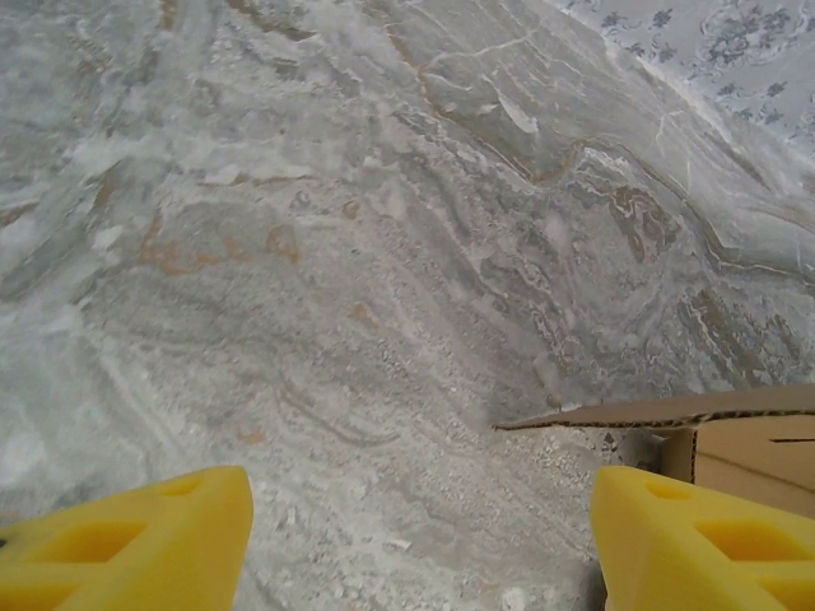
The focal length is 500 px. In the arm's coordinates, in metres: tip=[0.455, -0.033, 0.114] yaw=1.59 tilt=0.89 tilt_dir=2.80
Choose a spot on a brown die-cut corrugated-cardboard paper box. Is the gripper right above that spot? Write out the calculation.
Brown die-cut corrugated-cardboard paper box: pixel (729, 458)
Where the gripper would land: (310, 496)
Error right in the image ≈ 0.191 m
Error up in the image ≈ 0.017 m
Image right, in the arm's axes = (cos(yaw), sin(yaw)) = (cos(1.59), sin(1.59)) = (-0.019, 1.000)
Image up, in the arm's axes = (-sin(yaw), cos(yaw)) = (-1.000, -0.019)
Move = error right × image right + error up × image up = 0.191 × (-0.019, 1.000) + 0.017 × (-1.000, -0.019) = (-0.021, 0.191) m
New position = tip + move = (0.455, -0.033) + (-0.021, 0.191) = (0.434, 0.158) m
Length of the move = √((-0.021)² + 0.191²) = 0.192 m
Lined up (within 0.02 m)? 0.192 ≥ 0.02, so no
